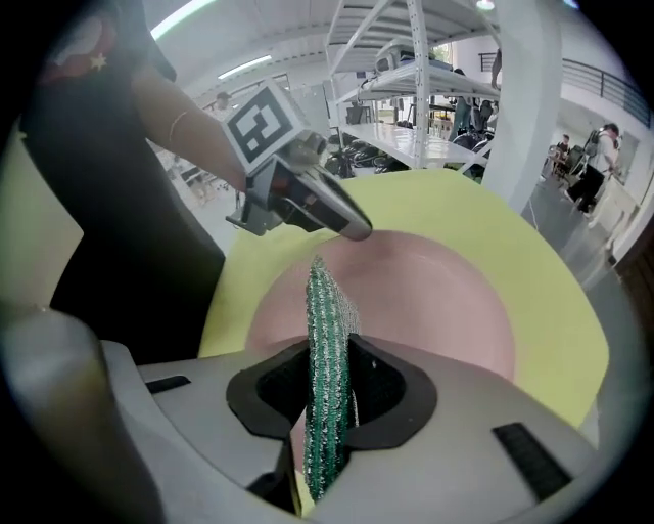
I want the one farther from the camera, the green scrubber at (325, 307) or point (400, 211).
Point (400, 211).
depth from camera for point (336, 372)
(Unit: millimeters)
79 mm.
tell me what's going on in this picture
a gripper holds a green and silver striped scrubber over a pink plate on a yellow-green surface, while someone beside it holds another device with a black and white square marker, and there are white shelves and people in the background.
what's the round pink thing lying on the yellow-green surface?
a pink plate
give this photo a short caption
gripper holding a sparkly green scrubber over a pink plate
